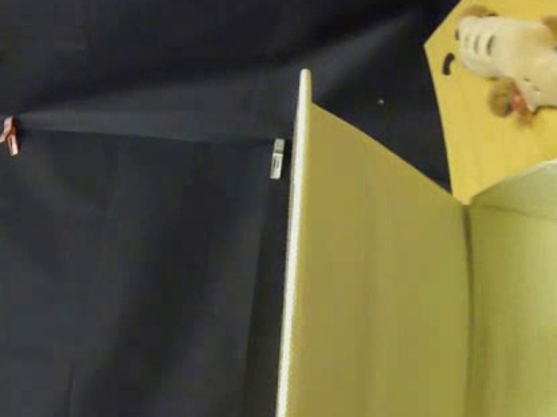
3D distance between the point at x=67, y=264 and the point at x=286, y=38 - 753 mm
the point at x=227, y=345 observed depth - 943 mm
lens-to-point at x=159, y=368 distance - 902 mm
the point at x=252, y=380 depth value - 919 mm
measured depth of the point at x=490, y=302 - 289 mm
